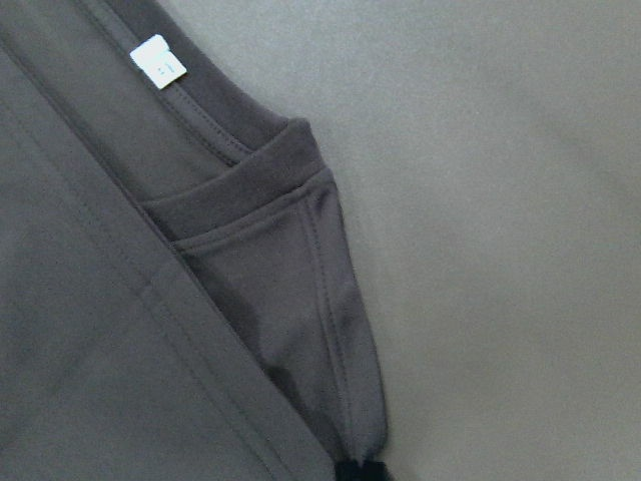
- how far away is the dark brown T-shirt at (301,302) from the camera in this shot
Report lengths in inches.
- About 6.3 inches
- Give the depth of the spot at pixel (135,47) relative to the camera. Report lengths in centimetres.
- About 17.2 centimetres
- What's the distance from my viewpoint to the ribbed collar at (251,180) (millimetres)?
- About 163 millimetres
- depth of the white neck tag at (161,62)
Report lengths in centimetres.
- About 17.0 centimetres
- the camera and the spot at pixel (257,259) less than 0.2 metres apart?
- Yes
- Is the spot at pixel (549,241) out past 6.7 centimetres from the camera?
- Yes
